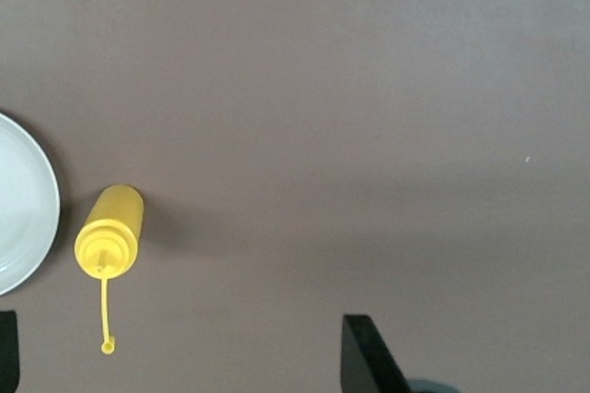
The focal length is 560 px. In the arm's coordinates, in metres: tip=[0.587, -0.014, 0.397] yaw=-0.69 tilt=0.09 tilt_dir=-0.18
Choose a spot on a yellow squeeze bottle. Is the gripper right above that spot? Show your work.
Yellow squeeze bottle: at (107, 237)
Spot straight below the gripper: (177, 155)
Offset right in the picture ~ -0.053 m
Offset up in the picture ~ -0.041 m
Picture right, in the arm's axes = (cos(yaw), sin(yaw)) = (cos(-0.69), sin(-0.69)) = (0.771, -0.637)
Picture up, in the arm's axes = (-sin(yaw), cos(yaw)) = (0.637, 0.771)
Move = offset right * picture right + offset up * picture up = -0.053 * (0.771, -0.637) + (-0.041) * (0.637, 0.771) = (-0.067, 0.002) m
New position = tip + move = (0.587, -0.014) + (-0.067, 0.002) = (0.520, -0.012) m
Length of the move = sqrt((-0.067)**2 + 0.002**2) = 0.067 m
Lined up (within 0.02 m)? 0.067 >= 0.02, so no
